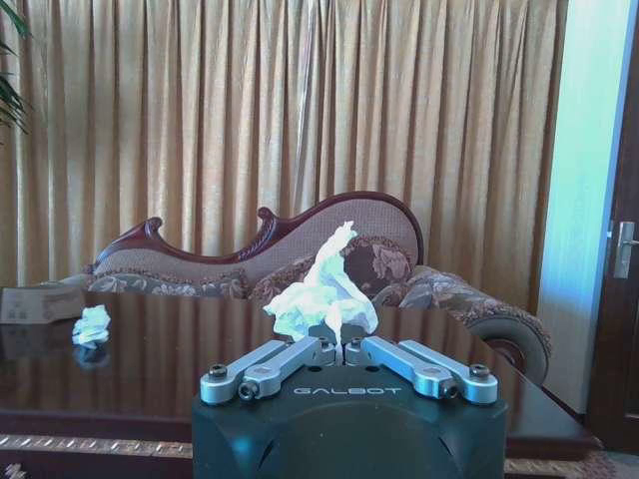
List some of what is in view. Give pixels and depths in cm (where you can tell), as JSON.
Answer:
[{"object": "carton", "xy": [30, 303], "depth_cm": 59.2}, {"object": "crumpled white paper wad", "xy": [325, 289]}, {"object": "scrap", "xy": [93, 324], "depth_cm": 53.5}]

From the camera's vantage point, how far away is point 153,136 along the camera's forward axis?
7.963 feet

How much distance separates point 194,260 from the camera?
193.9 cm

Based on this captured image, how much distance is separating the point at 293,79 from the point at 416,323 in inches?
81.81

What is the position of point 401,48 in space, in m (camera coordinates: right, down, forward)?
(0.540, -1.210, 2.427)

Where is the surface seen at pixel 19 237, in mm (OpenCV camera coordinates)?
(-1853, -30, 2422)

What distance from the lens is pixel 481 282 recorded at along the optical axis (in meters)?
2.50

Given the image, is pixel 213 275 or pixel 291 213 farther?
pixel 291 213

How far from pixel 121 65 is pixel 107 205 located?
2.842ft

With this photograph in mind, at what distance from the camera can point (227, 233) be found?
2495 millimetres

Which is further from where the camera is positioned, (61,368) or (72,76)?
(72,76)

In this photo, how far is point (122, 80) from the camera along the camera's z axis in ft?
7.83

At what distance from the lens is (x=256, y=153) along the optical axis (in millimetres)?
2453

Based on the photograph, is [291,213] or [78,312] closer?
[78,312]

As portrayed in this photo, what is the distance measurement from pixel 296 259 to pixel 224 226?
0.87 metres

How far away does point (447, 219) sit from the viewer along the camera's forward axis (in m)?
2.51

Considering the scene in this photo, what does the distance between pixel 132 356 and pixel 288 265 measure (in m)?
1.27

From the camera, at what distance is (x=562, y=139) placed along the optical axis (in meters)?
2.03
